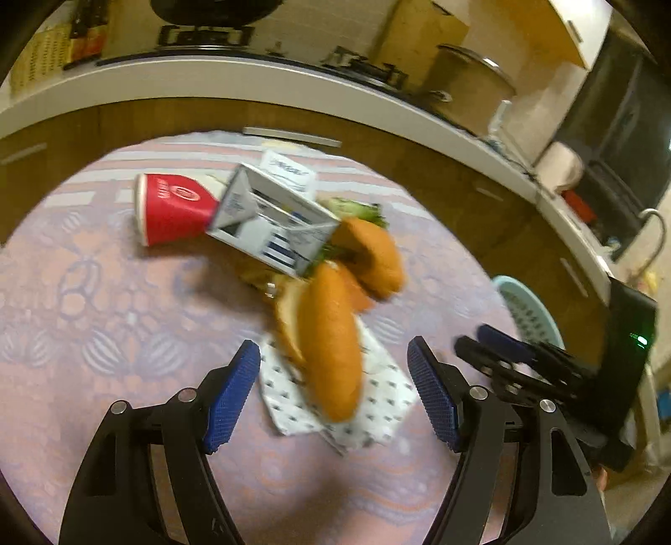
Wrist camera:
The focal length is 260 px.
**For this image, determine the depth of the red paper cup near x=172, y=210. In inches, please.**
5.2 inches

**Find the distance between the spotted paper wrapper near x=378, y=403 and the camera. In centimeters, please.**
14.1 centimeters

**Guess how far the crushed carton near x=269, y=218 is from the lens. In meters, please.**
0.118 meters

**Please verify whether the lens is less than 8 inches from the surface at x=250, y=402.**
yes

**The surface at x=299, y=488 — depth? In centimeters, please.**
10.3 centimeters

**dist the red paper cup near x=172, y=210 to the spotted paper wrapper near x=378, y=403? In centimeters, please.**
17.3 centimeters

